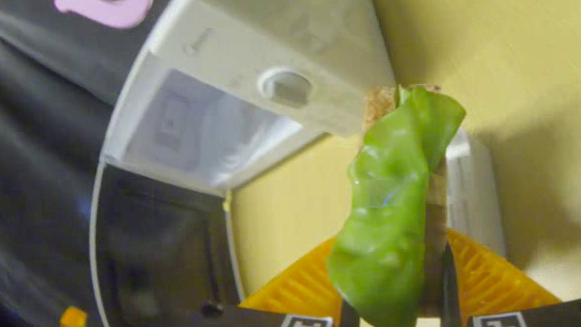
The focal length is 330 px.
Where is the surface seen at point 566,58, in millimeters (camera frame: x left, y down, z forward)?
(-219, -88, 172)

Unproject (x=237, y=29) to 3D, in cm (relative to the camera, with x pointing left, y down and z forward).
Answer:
(4.4, -10.6, 21.5)

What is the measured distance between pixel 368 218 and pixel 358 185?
0.57 inches

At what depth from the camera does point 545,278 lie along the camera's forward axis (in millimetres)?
167

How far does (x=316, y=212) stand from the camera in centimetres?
40.2

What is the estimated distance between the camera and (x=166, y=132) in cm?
57.8

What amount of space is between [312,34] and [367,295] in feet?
0.748

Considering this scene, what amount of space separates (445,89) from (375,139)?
0.212m

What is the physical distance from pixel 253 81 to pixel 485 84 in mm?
209

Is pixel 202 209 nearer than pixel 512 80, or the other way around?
pixel 512 80

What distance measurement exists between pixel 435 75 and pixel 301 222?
0.884ft

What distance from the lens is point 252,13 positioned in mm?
206

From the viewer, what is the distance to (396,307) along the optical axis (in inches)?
3.53

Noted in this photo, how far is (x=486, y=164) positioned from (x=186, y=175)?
1.583ft

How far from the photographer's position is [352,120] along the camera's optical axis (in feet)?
1.049

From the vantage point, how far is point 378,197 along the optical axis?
0.107 meters

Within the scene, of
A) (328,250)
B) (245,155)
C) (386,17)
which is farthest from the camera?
(245,155)

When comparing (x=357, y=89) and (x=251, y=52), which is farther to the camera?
(x=357, y=89)

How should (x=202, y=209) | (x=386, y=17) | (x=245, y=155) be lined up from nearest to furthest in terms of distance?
(x=386, y=17) < (x=245, y=155) < (x=202, y=209)

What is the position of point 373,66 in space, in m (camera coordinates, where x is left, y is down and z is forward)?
(-0.079, -0.107, 0.292)

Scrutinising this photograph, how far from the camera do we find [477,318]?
0.221 feet

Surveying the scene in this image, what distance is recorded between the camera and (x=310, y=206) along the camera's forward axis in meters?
0.416

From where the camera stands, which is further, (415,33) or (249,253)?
(249,253)
